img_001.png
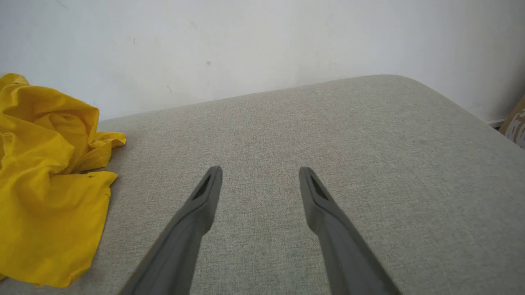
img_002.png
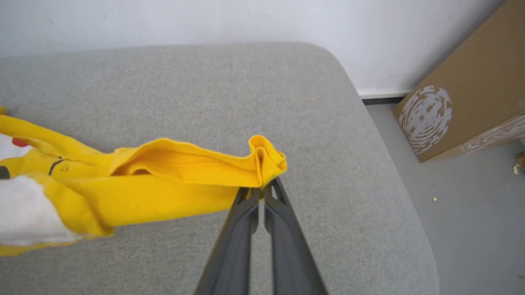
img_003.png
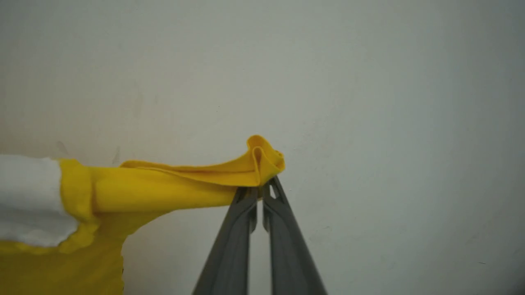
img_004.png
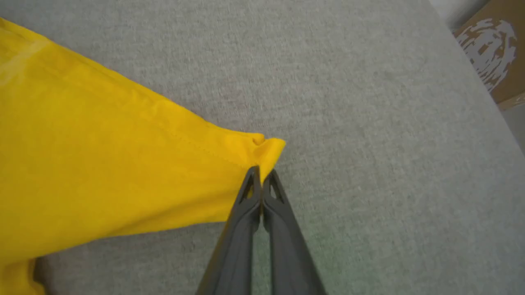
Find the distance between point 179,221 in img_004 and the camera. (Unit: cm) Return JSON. {"estimate_cm": 10.5}
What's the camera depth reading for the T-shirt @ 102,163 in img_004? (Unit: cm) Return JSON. {"estimate_cm": 10.5}
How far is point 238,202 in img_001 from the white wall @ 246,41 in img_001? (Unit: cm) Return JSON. {"estimate_cm": 40.7}
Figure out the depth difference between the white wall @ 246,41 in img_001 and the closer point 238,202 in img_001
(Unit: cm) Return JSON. {"estimate_cm": 26.8}
